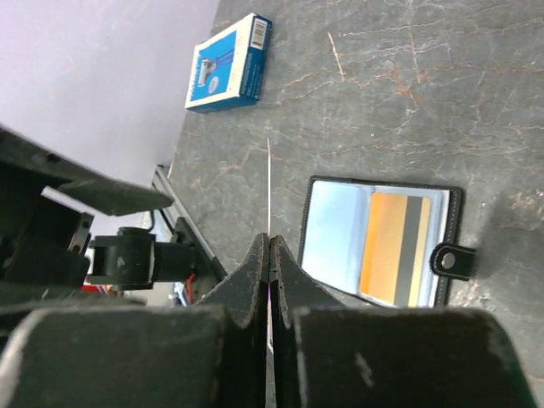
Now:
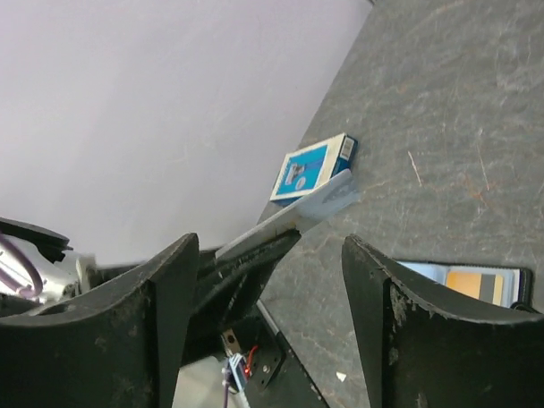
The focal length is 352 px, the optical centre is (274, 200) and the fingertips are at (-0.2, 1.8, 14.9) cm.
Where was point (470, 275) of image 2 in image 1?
[395, 197]
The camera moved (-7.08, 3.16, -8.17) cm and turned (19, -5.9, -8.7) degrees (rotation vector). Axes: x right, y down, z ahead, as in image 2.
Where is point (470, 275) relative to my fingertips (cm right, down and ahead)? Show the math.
Same point in image 1: (395, 197)
Lens distortion: small
Without the rotation = (395, 197) rotated by (-19, 5.9, 8.7) degrees = (436, 344)
Shift in y = 344 − 275 = 69 px
Pixels from centre = 344 − 200 = 144 px
Depth = (focal length × move down − pixels from centre × move ahead) ÷ shift = (352 × 3.16 − 144 × (-8.17)) ÷ 69 = (1112.32 − (-1176.48)) ÷ 69 = 2288.8 ÷ 69 = 33.2 cm
Right of the camera ≈ 18.7 cm
Down from the camera ≈ 7.1 cm
From the fingertips = (right, down, depth) − fingertips = (18.7, 7.1, 33.2) − (-0.2, 1.8, 14.9) = (18.9, 5.3, 18.3) cm
If I closed now, would that point be between the fingertips? no
